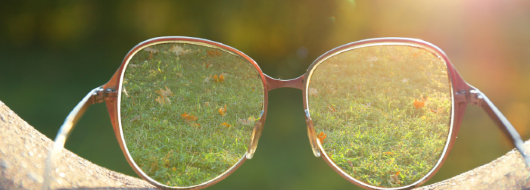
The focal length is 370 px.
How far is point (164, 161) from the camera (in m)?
0.137
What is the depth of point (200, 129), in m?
0.143
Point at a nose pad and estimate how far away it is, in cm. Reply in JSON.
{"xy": [255, 137], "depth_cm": 14.1}
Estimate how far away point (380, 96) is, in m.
0.147
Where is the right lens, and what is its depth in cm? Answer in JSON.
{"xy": [188, 110], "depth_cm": 14.3}
